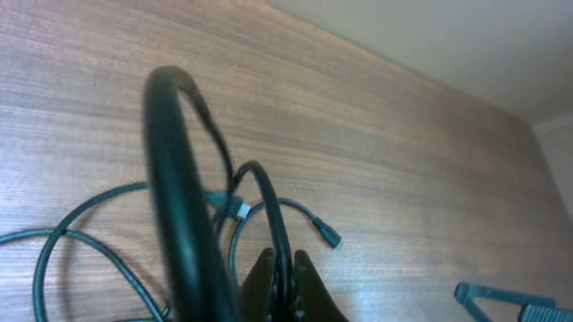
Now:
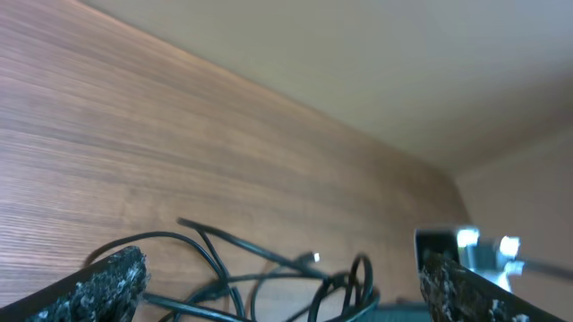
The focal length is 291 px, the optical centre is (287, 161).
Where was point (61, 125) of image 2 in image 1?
[70, 94]
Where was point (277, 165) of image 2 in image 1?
[337, 126]
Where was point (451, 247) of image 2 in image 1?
moved
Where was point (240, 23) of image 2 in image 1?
out of view
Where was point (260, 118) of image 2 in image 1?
[312, 66]
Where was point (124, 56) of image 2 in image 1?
out of view
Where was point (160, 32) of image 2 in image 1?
out of view
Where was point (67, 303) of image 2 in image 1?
on the gripper
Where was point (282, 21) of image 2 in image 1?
out of view
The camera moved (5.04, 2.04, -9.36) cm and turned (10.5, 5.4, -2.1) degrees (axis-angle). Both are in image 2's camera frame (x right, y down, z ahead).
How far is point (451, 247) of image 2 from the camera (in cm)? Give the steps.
Match in image 1: it moved, so can't triangulate
Depth ≈ 21.9 cm
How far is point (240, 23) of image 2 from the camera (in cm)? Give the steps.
Match in image 1: out of view, so can't triangulate
Depth ≈ 48.3 cm
